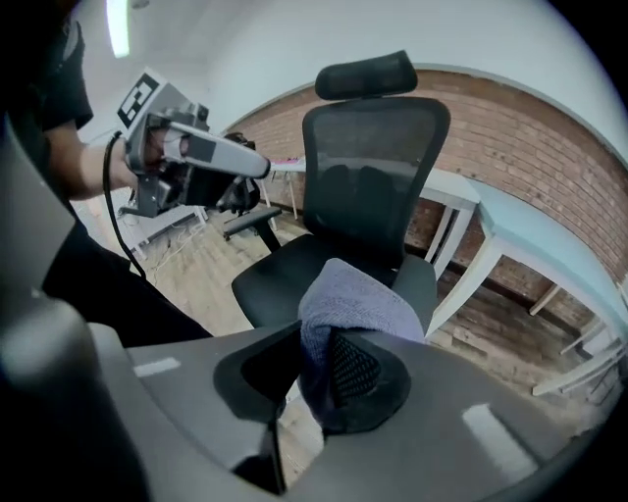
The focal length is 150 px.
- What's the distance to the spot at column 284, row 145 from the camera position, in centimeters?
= 151.4
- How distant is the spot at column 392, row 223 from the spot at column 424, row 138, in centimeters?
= 26.5
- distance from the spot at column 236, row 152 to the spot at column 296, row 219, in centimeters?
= 182.1
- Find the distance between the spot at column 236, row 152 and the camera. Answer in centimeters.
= 11.4
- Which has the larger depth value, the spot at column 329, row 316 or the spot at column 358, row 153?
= spot at column 358, row 153
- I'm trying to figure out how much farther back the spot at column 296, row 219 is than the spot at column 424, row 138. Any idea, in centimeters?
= 160.6
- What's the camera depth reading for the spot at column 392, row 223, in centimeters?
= 43.9
